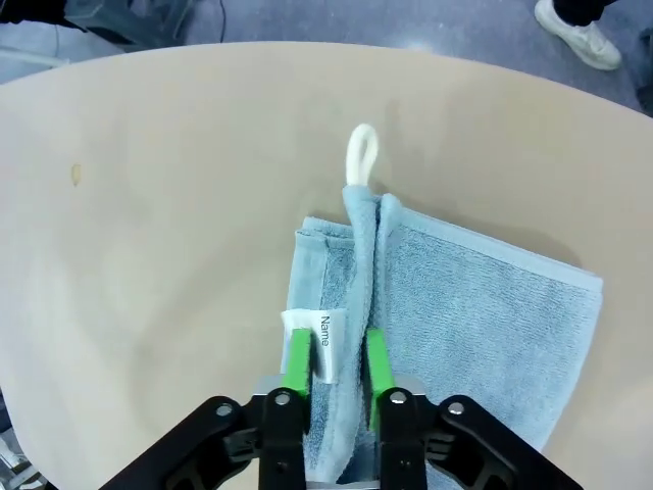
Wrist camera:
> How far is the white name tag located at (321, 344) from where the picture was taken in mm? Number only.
137
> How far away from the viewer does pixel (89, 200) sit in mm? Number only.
262
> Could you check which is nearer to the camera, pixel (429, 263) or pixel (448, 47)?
pixel (429, 263)
